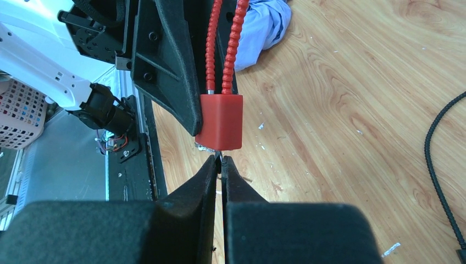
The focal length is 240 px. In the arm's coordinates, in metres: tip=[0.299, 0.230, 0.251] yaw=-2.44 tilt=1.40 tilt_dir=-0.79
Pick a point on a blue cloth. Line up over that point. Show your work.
Blue cloth: at (267, 18)
Going straight down, the gripper lands at: (298, 218)
Offset right in the picture ≈ 0.004 m
Offset up in the picture ≈ 0.363 m
Picture right, in the arm's axes = (cos(yaw), sin(yaw)) = (cos(-2.44), sin(-2.44)) = (-0.764, -0.645)
Picture up, in the arm's axes = (-sin(yaw), cos(yaw)) = (0.645, -0.764)
Move = offset right × picture right + offset up × picture up = 0.004 × (-0.764, -0.645) + 0.363 × (0.645, -0.764) = (0.231, -0.280) m
New position = tip + move = (0.299, 0.230) + (0.231, -0.280) = (0.530, -0.050) m
Distance to move = √(0.231² + (-0.280)²) = 0.363 m
Lined up before the move (within 0.02 m)? 0.363 ≥ 0.02, so no
